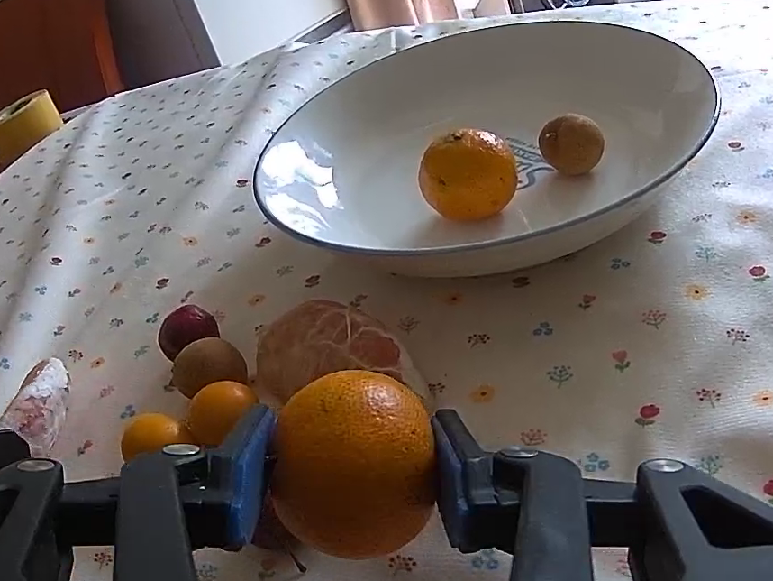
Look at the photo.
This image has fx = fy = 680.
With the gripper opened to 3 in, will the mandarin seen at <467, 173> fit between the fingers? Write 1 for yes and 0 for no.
1

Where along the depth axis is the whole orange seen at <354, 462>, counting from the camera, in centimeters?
Approximately 11.8 cm.

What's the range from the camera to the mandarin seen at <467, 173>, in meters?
Approximately 0.262 m.

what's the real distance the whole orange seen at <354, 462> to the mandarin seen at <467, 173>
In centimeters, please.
Approximately 16.6 cm.

